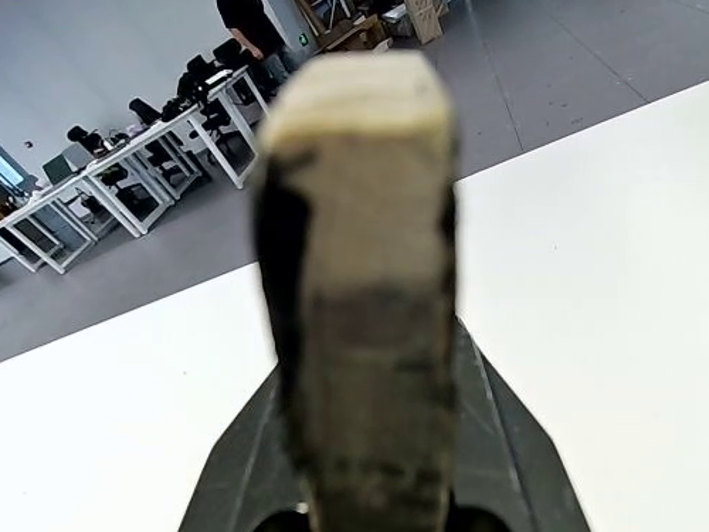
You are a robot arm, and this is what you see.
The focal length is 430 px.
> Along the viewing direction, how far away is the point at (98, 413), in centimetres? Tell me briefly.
The point at (98, 413) sits 39.6 cm from the camera.
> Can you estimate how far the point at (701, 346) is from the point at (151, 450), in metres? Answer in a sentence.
The segment joining the point at (151, 450) and the point at (701, 346) has a length of 0.337 m.
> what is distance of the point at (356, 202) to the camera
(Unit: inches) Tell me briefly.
The point at (356, 202) sits 1.7 in from the camera.
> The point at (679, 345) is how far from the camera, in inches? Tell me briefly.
The point at (679, 345) sits 6.7 in from the camera.
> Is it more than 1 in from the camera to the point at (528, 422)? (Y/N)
Y
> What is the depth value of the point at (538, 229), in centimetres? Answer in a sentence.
Relative to the camera, the point at (538, 229) sits at a depth of 27.4 cm.
